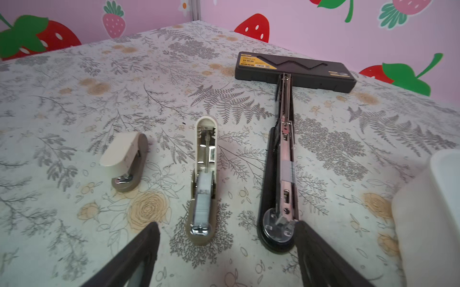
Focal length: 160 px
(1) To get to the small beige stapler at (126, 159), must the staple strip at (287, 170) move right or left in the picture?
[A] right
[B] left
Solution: [B]
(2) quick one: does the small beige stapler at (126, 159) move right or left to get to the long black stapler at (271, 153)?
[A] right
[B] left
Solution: [A]
